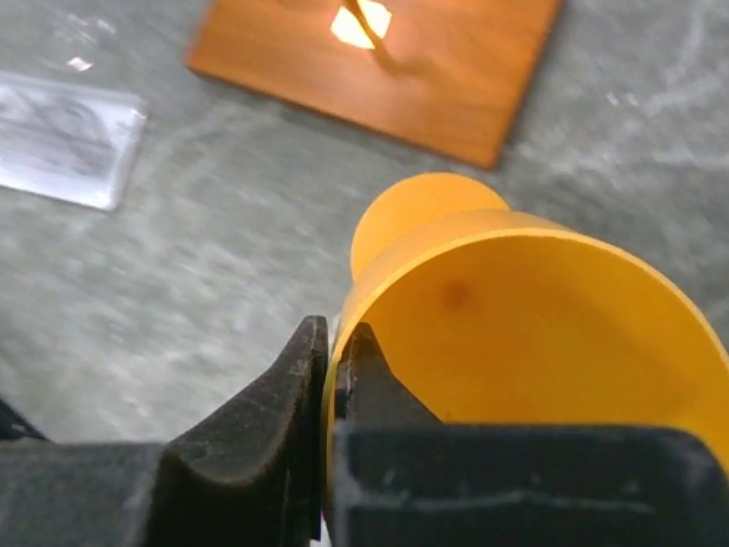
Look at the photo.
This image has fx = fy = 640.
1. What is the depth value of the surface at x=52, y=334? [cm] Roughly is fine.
43 centimeters
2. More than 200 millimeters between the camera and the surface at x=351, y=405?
no
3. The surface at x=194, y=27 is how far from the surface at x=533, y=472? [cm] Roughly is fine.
46 centimeters
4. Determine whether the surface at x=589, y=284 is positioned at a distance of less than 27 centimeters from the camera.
yes
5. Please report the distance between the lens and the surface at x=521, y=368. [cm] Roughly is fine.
16 centimeters
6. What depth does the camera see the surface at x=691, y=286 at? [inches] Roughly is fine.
13 inches
